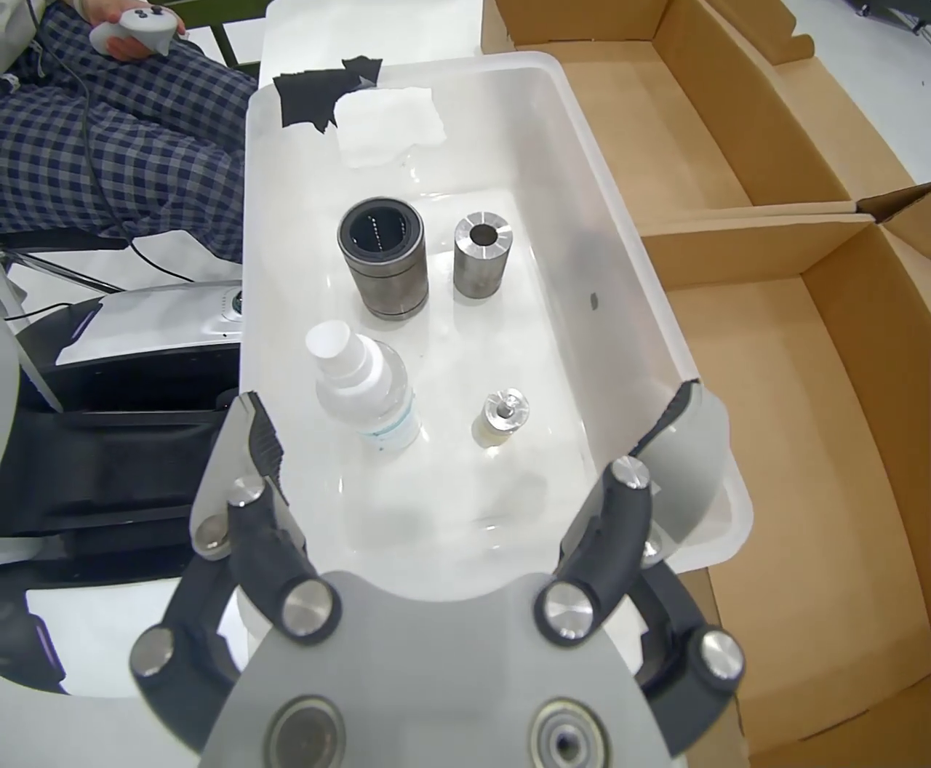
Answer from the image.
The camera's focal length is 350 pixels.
**Can you estimate how wide the bearing at <382, 268> actually is?
A. 2.3 centimetres
B. 4.7 centimetres
C. 20.7 centimetres
D. 9.9 centimetres**
B

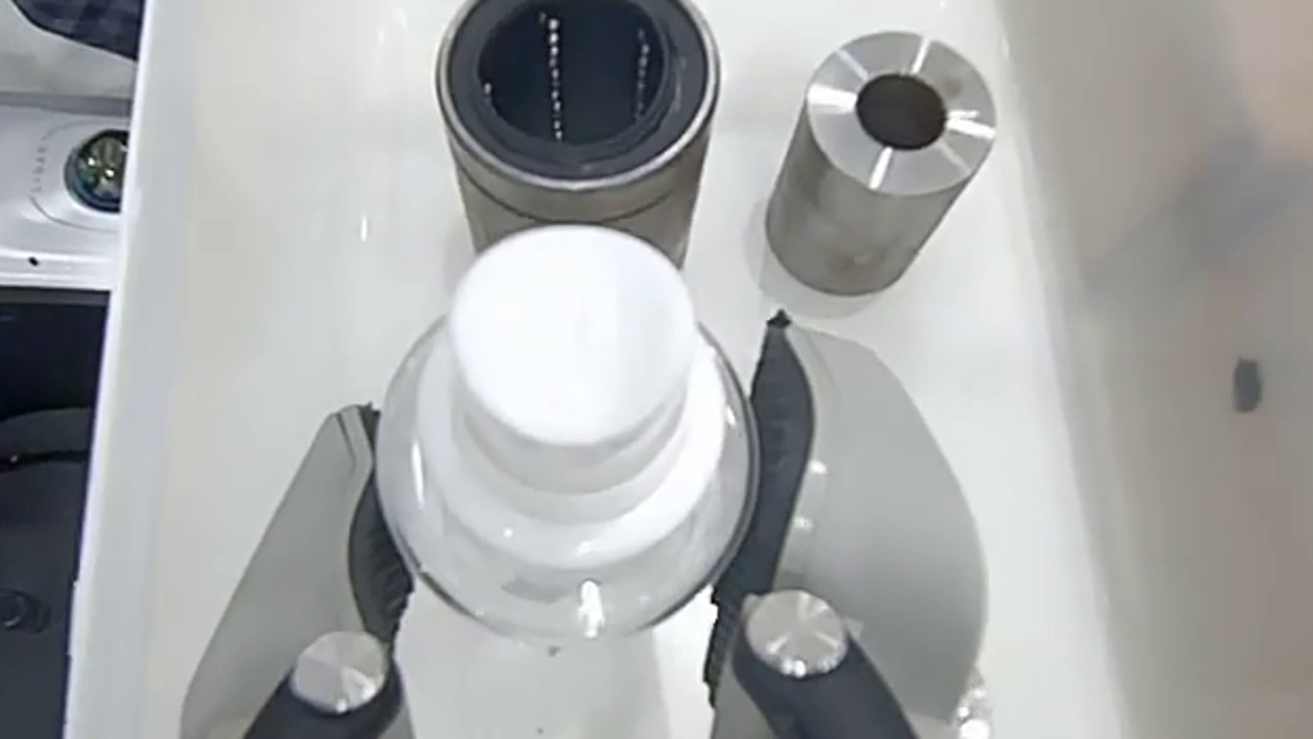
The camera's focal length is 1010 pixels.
**Can you estimate how wide the metal cylinder at <880, 167> actually is?
A. 1.7 centimetres
B. 3.5 centimetres
C. 7.3 centimetres**
B

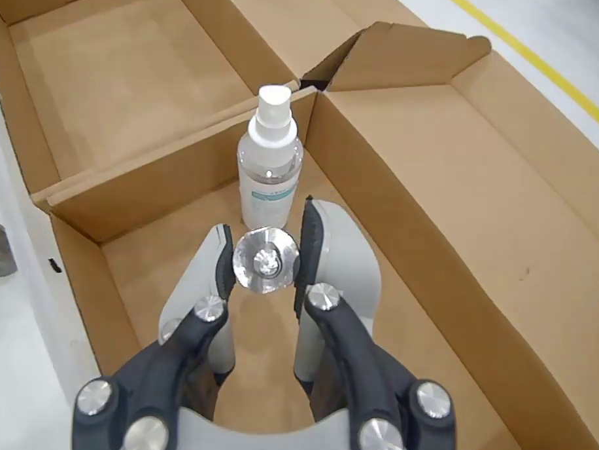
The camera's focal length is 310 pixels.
**Can you estimate how wide the white cap at <274, 112> actually is?
A. 0.4 centimetres
B. 0.2 centimetres
C. 1.0 centimetres
D. 2.1 centimetres**
D

